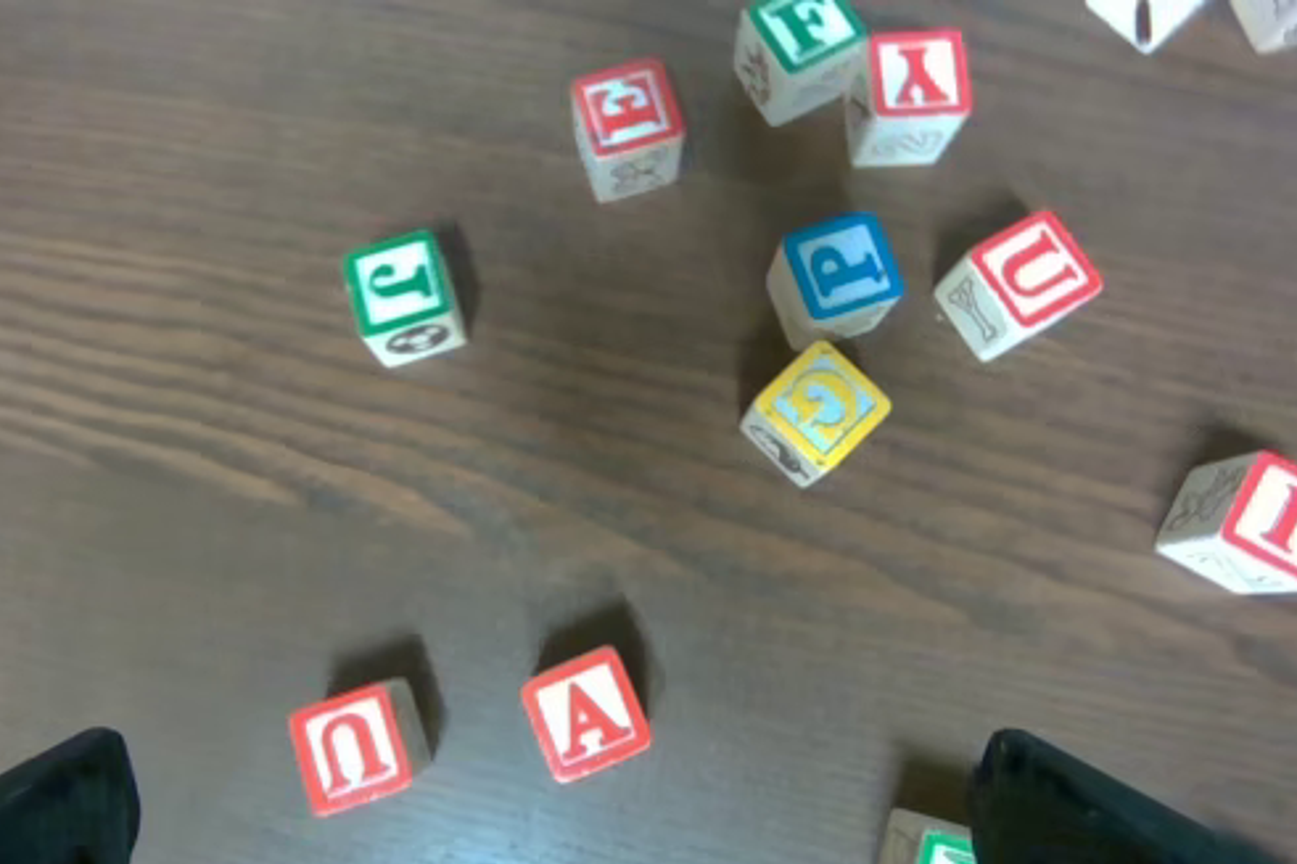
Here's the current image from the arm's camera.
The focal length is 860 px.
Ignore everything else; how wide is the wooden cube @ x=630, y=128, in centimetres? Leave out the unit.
3.4
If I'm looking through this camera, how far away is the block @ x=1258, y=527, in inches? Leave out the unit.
9.4
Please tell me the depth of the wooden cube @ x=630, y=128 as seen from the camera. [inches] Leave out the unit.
10.8
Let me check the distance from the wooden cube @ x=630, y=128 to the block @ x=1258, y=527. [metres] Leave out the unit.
0.217
